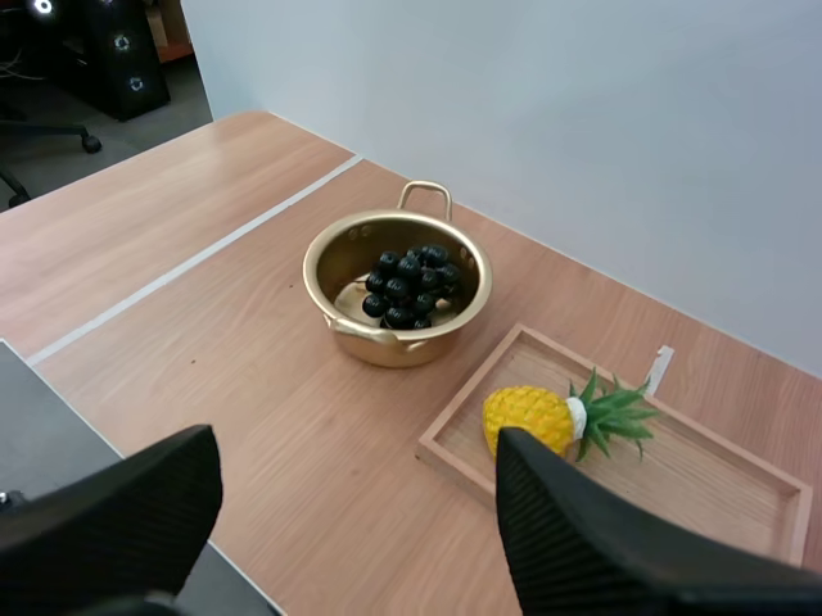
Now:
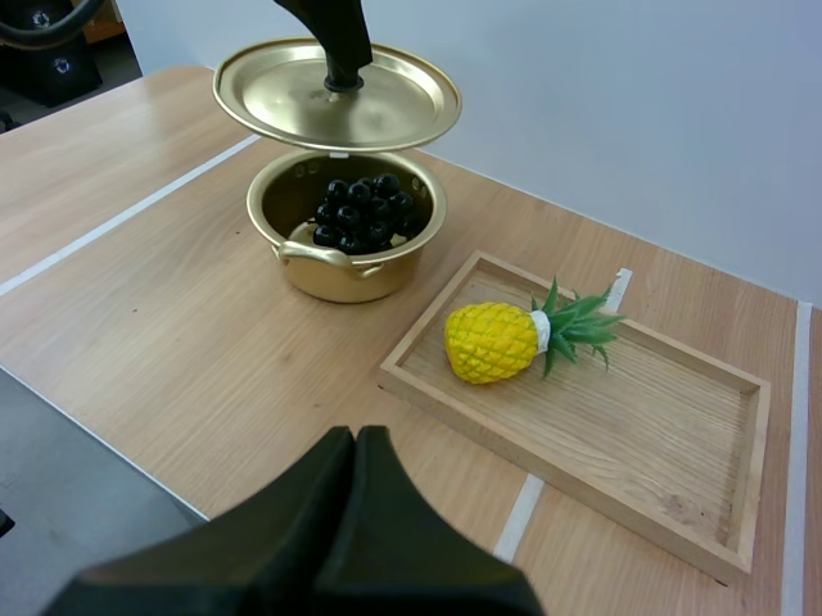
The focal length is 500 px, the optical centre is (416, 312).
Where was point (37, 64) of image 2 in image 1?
[115, 82]
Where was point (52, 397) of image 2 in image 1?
[116, 443]
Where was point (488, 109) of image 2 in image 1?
[539, 178]
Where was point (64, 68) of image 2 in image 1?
[138, 86]
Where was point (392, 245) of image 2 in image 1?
[437, 313]
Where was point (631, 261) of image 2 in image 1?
[673, 338]
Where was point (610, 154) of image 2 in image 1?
[659, 232]
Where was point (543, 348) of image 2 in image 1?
[578, 436]
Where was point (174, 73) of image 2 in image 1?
[241, 118]
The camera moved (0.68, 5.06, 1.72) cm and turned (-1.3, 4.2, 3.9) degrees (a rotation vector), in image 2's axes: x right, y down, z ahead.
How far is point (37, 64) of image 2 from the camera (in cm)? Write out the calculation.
Same point in image 1: (115, 82)
Lens distortion: small
Without the rotation = (115, 82) rotated by (1.3, -4.2, -3.9) degrees = (42, 80)
Shift in y = 80 - 64 = 16 px
Pixels from centre = 80 - 312 = -232 px
Depth = (focal length * move down - pixels from centre * move ahead) / shift = (500 * 5.06 - (-232) * 1.72) / 16 = (2530 - (-399.04)) / 16 = 2929.04 / 16 = 183.1 cm
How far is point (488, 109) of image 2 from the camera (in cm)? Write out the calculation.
Same point in image 1: (539, 178)
Lens distortion: small
Without the rotation = (539, 178) rotated by (1.3, -4.2, -3.9) degrees = (492, 161)
Shift in y = 161 - 109 = 52 px
Pixels from centre = 161 - 312 = -151 px
Depth = (focal length * move down - pixels from centre * move ahead) / shift = (500 * 5.06 - (-151) * 1.72) / 52 = (2530 - (-259.72)) / 52 = 2789.72 / 52 = 53.6 cm
